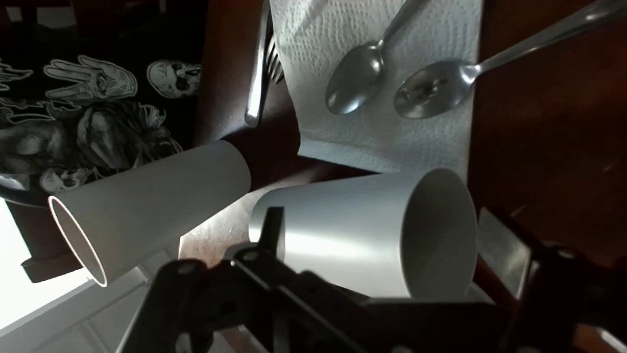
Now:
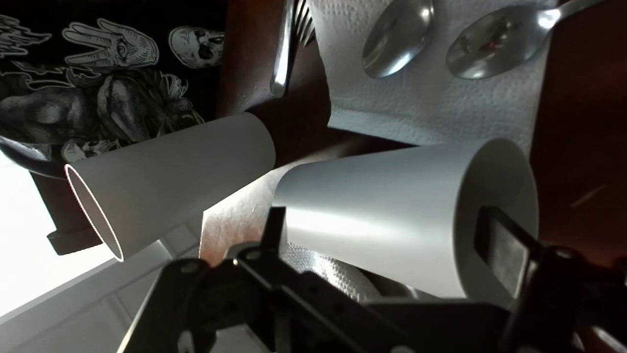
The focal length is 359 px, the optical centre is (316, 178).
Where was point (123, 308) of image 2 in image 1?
[97, 335]
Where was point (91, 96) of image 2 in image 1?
[71, 128]
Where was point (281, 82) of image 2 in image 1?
[254, 114]
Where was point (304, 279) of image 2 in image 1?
on the gripper
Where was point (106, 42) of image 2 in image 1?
[86, 76]
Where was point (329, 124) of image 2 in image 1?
[299, 153]
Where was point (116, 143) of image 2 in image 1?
[94, 171]
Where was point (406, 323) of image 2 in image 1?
on the gripper
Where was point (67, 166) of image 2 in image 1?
[52, 198]
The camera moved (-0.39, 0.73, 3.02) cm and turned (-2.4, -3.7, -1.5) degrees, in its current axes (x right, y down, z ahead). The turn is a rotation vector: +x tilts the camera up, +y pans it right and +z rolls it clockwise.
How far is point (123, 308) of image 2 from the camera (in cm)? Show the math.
Same point in image 1: (97, 335)
Lens distortion: small
Without the rotation = (97, 335) rotated by (2.4, 3.7, 1.5) degrees = (127, 307)
Shift in x = 127 - 123 = 4 px, too small to triangulate
Estimated depth ≈ 116.9 cm
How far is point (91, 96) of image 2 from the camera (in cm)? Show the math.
Same point in image 1: (71, 128)
Lens distortion: small
Without the rotation = (71, 128) rotated by (2.4, 3.7, 1.5) degrees = (104, 109)
Shift in x = 104 - 91 = 13 px
Pixels from centre = 104 - 316 = -212 px
Depth = (focal length · move right - pixels from centre · move ahead) / shift = (359 · (-0.39) - (-212) · 3.02) / 13 = (-140.01 - (-640.24)) / 13 = 500.23 / 13 = 38.5 cm
